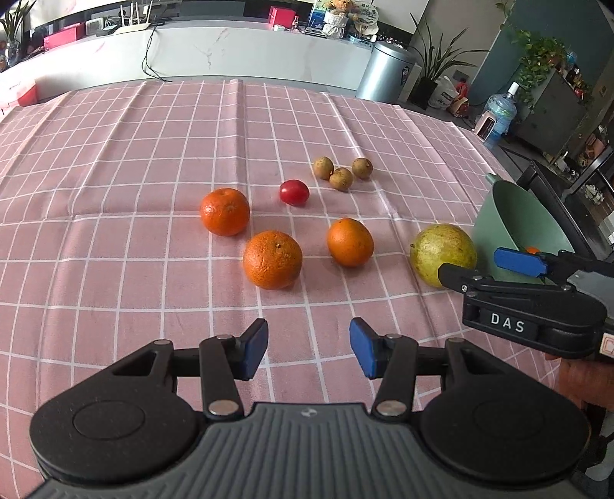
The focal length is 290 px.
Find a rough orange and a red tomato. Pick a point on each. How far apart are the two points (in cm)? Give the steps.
Rough orange: pixel (271, 255), depth ≈ 21.2 cm
Red tomato: pixel (292, 191), depth ≈ 28.1 cm
Gap in the image plane ≈ 6.5 cm
Depth gap = 28.1 - 21.2 = 6.9 cm
Distance = sqrt(gap in the image plane^2 + depth gap^2) = sqrt(6.5^2 + 6.9^2) = 9.5 cm
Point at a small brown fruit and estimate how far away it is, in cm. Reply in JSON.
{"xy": [342, 179], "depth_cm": 31.3}
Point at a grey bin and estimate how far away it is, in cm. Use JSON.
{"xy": [391, 63], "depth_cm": 125.6}
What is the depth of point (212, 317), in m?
0.209
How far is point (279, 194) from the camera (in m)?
0.286
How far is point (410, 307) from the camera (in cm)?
25.9
